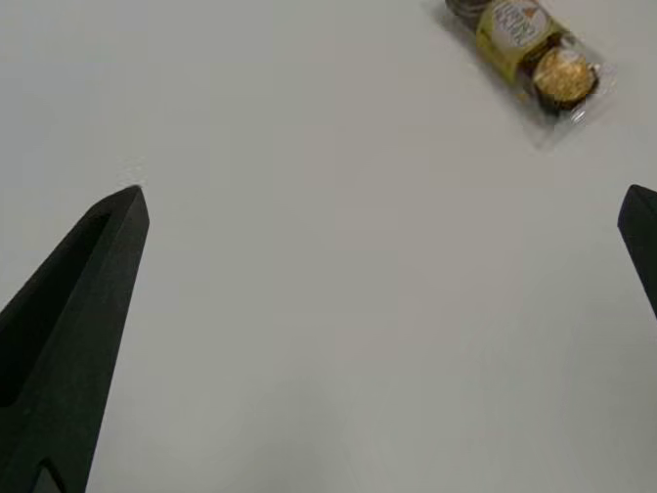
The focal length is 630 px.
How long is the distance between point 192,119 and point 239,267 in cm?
11.7

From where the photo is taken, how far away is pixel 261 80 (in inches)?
16.73

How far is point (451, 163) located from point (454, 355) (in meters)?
0.115

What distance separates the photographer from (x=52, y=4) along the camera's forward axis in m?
0.502

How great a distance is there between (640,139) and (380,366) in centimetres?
19.6

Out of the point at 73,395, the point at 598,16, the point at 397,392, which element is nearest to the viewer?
the point at 73,395

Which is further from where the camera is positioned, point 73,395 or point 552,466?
point 552,466

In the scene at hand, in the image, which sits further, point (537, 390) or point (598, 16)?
point (598, 16)

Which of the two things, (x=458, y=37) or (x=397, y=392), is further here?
(x=458, y=37)

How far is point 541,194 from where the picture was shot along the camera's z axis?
0.351m

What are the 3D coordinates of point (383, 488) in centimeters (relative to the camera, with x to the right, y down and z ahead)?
(2.7, 11.6, 30.4)

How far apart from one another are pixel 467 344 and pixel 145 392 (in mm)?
176

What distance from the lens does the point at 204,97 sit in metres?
0.429

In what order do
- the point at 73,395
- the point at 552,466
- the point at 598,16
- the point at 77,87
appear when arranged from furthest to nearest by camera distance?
the point at 77,87
the point at 598,16
the point at 552,466
the point at 73,395

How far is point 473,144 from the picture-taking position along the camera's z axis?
0.373 metres

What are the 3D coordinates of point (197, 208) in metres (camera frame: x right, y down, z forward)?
(-0.080, -0.024, 0.392)

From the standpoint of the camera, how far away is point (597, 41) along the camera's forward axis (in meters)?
0.385

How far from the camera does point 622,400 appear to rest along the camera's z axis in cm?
29.7

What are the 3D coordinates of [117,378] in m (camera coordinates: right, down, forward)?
(-0.117, 0.073, 0.355)

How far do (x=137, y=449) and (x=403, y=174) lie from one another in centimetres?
21.2

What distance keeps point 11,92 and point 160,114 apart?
0.428 feet

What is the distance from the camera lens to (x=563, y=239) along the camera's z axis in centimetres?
33.8

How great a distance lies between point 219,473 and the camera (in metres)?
0.323
